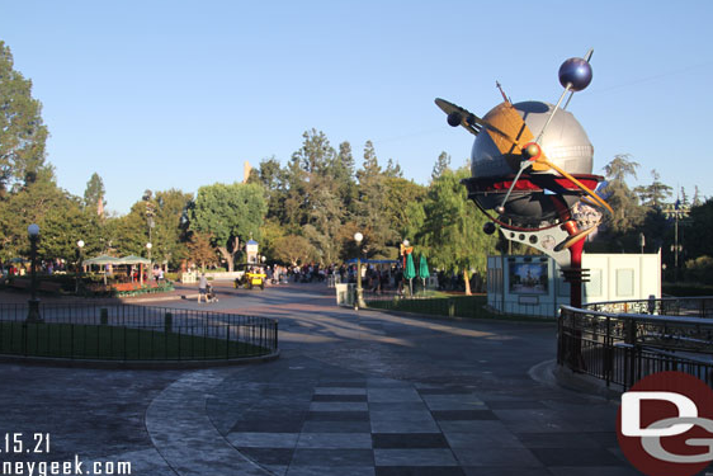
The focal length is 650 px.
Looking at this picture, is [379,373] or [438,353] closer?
[379,373]

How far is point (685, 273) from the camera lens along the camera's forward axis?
46.8 metres

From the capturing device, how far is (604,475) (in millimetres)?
7033

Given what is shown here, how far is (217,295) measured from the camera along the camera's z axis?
44779 mm

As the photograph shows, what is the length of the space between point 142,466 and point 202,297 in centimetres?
3086

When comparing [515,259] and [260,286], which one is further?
[260,286]

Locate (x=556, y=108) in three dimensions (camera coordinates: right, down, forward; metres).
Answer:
(5.89, -3.81, 19.30)

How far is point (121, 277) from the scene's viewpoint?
50.9m

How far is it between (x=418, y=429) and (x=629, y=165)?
70.2m

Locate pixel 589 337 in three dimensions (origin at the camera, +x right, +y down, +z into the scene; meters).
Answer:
(4.57, 1.94, 12.84)

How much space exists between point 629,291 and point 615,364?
1485 cm

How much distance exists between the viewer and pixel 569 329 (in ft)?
41.7

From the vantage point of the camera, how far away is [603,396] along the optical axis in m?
11.0

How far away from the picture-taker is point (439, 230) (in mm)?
46489

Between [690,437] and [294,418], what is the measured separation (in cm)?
527

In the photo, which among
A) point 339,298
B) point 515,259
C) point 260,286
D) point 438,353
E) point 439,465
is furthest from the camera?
point 260,286

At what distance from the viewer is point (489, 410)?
33.6 ft

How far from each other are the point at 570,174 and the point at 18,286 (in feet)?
119

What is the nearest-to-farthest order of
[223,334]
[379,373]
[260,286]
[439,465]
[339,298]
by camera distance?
1. [439,465]
2. [379,373]
3. [223,334]
4. [339,298]
5. [260,286]

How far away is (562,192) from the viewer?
20.5 meters

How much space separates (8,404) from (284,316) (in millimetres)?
18029

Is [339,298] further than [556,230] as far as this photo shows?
Yes

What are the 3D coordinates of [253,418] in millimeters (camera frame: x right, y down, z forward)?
(-1543, 2689, 9707)
